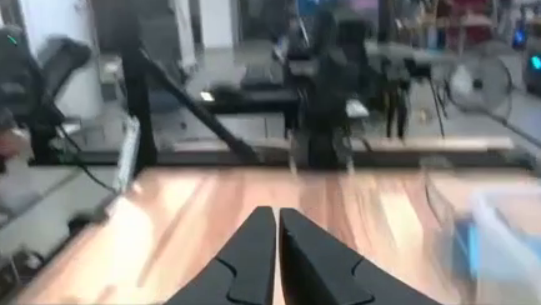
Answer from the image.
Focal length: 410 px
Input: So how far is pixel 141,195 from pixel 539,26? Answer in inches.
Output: 199.2 in.
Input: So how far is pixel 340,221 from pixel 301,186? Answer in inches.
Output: 4.8 in.
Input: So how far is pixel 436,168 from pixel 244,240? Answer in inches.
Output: 22.6 in.
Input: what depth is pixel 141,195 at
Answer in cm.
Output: 69.5 cm.
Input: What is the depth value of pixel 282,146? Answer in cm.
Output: 84.4 cm.
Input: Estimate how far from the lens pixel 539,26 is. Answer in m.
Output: 4.493 m.
